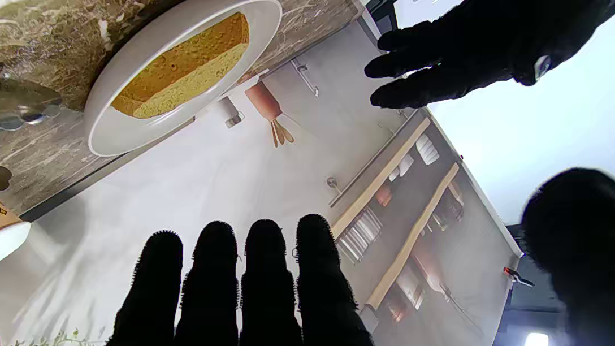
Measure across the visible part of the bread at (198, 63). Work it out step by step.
Physical size ≈ 16.7 cm
Edges: (117, 109), (248, 35)
Size in the image = √((248 - 117)² + (109 - 35)²) = 150 px
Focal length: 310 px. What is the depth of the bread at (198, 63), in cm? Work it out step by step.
Depth = focal length · physical size / size in the image = 310 · 16.7 / 150 = 34.5 cm
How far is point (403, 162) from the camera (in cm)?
101.0
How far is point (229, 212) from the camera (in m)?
0.736
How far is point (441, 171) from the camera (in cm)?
109.0
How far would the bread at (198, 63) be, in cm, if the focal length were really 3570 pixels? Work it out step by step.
Depth = focal length · physical size / size in the image = 3570 · 16.7 / 150 = 397.5 cm
